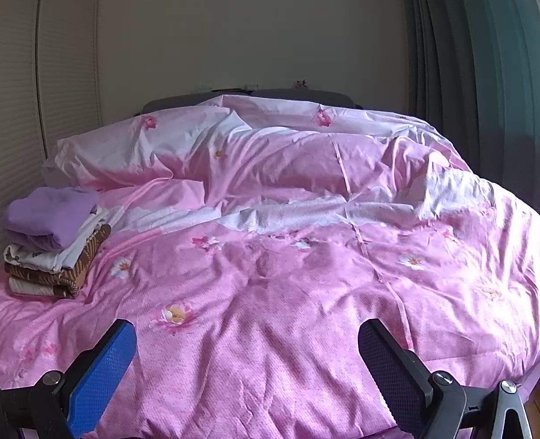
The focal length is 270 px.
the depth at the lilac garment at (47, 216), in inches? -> The camera is 14.5 inches from the lilac garment at (47, 216).
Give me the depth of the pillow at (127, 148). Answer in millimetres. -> 753 millimetres.
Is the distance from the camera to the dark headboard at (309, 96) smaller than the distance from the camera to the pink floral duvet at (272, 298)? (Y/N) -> N
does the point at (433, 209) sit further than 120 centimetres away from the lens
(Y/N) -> N
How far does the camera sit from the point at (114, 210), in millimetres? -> Its depth is about 644 millimetres.
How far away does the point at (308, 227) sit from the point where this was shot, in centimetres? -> About 63.1 centimetres from the camera.
